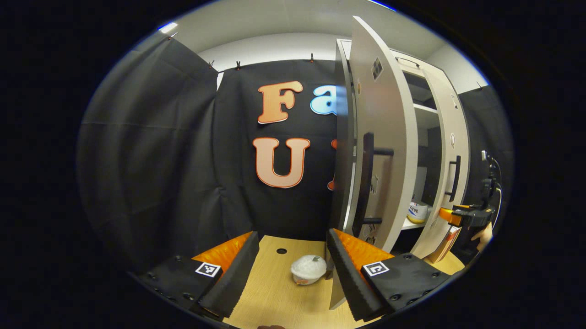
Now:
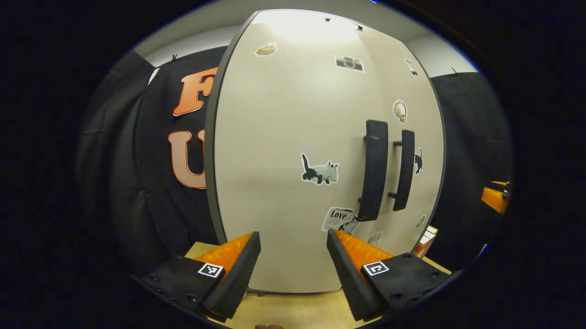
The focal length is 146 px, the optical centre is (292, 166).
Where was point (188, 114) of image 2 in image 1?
[274, 124]
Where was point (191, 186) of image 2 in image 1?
[273, 185]
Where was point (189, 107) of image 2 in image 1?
[274, 117]
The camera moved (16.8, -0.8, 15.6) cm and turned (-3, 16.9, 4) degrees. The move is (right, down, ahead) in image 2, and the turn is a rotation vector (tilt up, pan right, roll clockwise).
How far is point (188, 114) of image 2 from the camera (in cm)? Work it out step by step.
Match in image 1: (274, 124)
Lens distortion: too large to triangulate
Estimated depth ~ 53.6 cm
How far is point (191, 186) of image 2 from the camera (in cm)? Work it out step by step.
Match in image 1: (273, 185)
Lens distortion: too large to triangulate
Estimated depth ~ 59.1 cm
